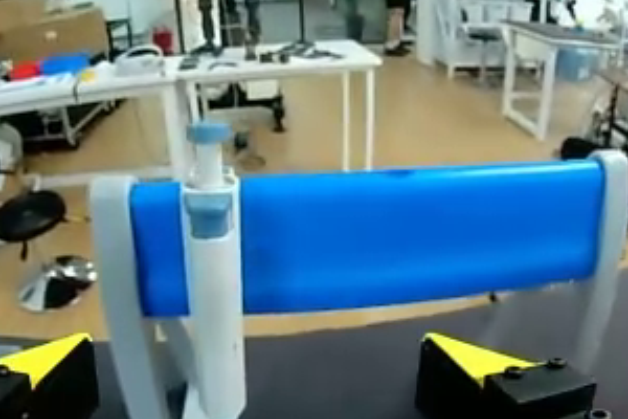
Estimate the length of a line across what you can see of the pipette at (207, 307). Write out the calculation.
Real size ≈ 2.3 cm
Endpoints: (188, 308), (241, 307)
Size in the image = √((241 − 188)² + (308 − 307)²) = 53 px
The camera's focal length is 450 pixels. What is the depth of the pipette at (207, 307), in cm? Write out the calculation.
Distance = focal length × real size / size in the image = 450 × 2.3 / 53 = 19.5 cm
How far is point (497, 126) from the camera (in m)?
2.870
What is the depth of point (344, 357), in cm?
42.7
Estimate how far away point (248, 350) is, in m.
0.445
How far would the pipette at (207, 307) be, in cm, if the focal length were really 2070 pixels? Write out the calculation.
Distance = focal length × real size / size in the image = 2070 × 2.3 / 53 = 89.8 cm
